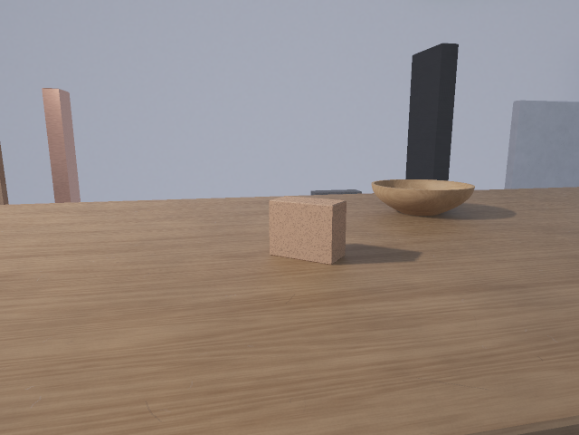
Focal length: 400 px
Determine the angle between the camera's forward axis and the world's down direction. 79°
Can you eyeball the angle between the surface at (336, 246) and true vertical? 0°
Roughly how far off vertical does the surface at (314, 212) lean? 0°
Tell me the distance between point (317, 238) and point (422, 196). 23.0 cm
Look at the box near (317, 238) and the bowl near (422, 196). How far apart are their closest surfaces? 19.1 cm
